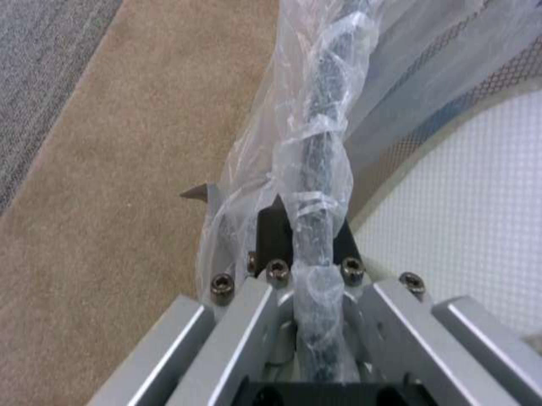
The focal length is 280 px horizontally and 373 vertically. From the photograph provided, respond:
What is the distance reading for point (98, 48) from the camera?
483mm

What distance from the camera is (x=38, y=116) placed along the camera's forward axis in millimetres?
425

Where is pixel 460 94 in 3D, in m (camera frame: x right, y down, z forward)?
(0.121, -0.053, 0.173)

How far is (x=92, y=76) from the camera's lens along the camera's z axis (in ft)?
1.514

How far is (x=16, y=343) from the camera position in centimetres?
32.1

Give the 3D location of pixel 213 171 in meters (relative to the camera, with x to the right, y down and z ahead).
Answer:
(-0.093, -0.041, 0.441)

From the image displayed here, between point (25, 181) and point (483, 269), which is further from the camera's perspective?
point (25, 181)

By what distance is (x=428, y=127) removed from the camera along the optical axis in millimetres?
188

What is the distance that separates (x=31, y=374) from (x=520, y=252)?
18.34 inches

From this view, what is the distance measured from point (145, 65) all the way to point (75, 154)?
0.167 m

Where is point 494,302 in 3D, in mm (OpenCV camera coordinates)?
(132, 43, 160)

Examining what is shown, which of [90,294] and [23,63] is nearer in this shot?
[90,294]

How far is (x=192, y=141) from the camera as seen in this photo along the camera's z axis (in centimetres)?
45.2

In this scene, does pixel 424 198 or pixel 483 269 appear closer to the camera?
pixel 483 269

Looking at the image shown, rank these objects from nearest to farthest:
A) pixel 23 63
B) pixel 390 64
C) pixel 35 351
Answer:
pixel 390 64
pixel 35 351
pixel 23 63

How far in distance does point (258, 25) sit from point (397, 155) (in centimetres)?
46.2

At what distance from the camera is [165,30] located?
52.4cm

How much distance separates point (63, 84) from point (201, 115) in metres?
0.231

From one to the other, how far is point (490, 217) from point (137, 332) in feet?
1.222

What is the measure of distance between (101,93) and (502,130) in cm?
52.4

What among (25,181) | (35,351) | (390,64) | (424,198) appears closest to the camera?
(390,64)

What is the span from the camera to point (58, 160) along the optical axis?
0.403m

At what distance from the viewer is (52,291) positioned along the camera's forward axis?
34.6cm
